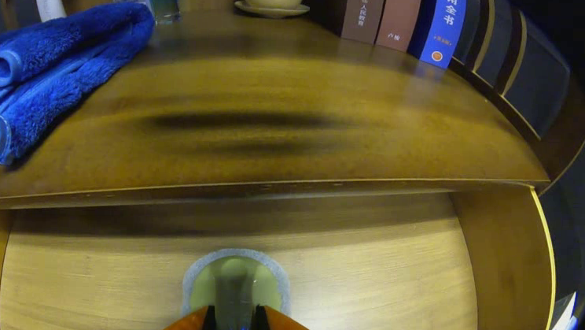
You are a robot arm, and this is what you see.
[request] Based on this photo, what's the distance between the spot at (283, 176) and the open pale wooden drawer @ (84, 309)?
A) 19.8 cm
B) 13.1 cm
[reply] A
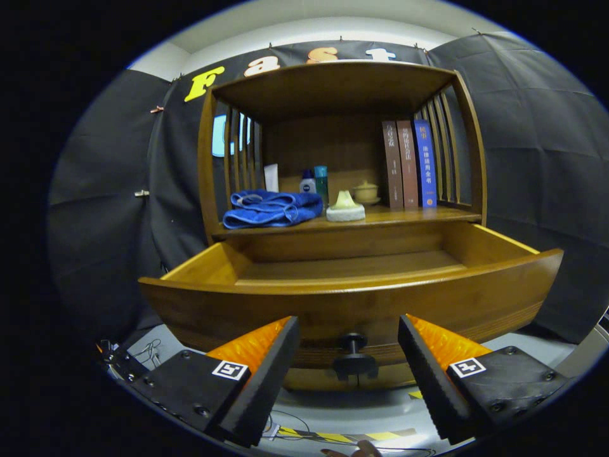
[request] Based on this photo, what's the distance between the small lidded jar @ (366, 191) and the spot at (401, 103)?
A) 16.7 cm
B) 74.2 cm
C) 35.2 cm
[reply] C
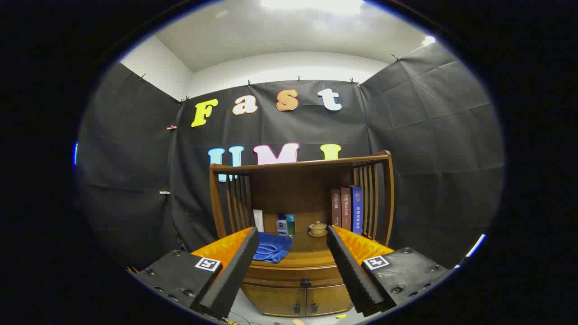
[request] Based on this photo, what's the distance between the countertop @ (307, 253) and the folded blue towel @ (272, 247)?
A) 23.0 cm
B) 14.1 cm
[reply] B
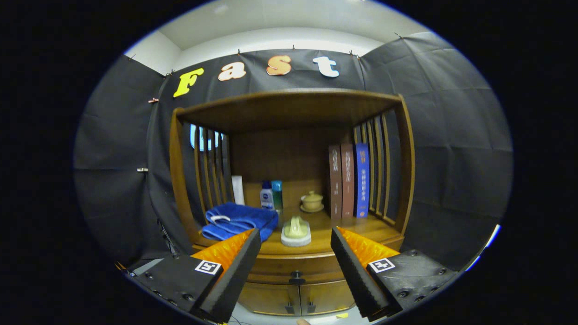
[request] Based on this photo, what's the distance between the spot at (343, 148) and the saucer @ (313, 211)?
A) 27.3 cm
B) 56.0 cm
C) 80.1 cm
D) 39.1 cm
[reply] A
